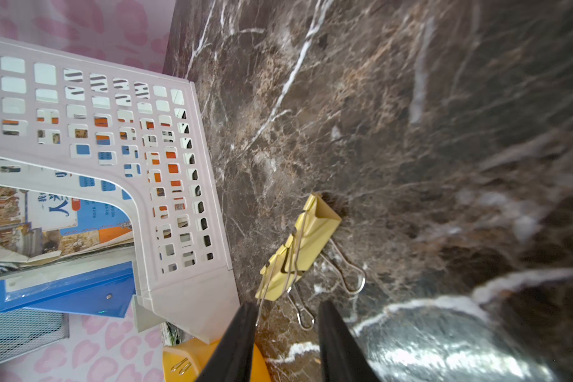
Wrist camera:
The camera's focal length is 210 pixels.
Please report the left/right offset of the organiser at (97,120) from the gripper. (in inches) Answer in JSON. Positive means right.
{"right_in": -8.1}
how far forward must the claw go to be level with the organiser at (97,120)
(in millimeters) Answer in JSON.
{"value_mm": 177}
